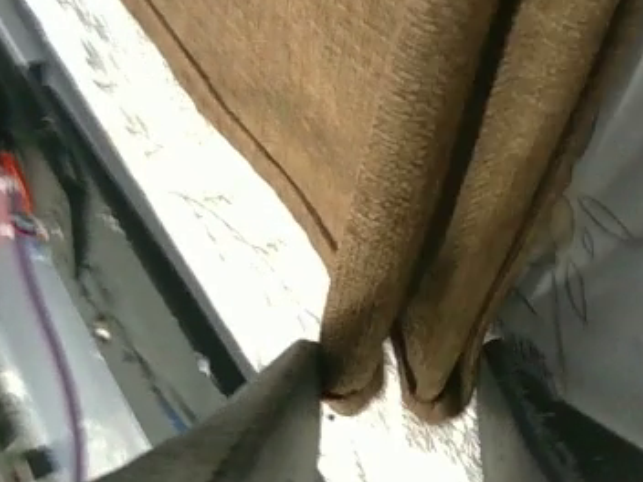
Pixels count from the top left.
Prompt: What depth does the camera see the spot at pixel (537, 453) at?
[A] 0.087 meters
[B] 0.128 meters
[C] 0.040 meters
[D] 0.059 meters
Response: A

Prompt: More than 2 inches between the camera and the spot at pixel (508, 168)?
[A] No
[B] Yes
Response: B

